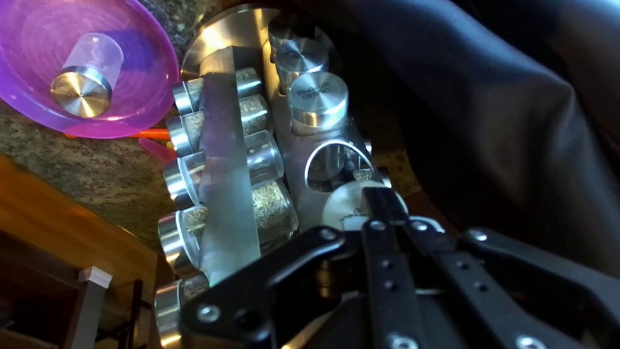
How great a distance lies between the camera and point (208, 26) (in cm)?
36.7

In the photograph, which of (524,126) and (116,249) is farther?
(116,249)

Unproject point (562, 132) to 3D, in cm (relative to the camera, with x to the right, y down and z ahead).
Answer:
(15.6, -2.7, 22.2)

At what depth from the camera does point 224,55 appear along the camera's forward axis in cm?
36.5

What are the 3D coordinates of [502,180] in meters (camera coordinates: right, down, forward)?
(0.144, 0.004, 0.270)

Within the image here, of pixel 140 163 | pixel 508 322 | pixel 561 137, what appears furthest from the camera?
pixel 140 163

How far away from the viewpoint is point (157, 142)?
0.465 metres

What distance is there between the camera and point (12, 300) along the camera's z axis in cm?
179.0

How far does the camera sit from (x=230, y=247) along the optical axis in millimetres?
203

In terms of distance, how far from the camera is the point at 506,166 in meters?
0.262

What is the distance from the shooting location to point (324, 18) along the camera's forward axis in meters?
0.290

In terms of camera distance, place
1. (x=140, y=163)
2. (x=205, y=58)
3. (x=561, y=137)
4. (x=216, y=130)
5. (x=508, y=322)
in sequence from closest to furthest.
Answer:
1. (x=508, y=322)
2. (x=561, y=137)
3. (x=216, y=130)
4. (x=205, y=58)
5. (x=140, y=163)

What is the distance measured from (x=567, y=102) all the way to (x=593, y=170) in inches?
1.75

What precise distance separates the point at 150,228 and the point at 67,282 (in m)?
1.672

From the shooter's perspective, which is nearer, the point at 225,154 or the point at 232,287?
the point at 232,287

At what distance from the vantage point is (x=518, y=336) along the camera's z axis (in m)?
0.071

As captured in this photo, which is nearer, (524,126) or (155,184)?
(524,126)

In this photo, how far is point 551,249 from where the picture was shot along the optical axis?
24.0 cm

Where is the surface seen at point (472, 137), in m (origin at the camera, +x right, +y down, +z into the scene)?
(0.120, -0.029, 0.268)

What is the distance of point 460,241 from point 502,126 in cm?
16.1

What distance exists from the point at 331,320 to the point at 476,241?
0.193 feet

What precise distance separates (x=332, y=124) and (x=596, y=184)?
0.160 meters

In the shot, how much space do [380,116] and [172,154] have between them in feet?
0.973
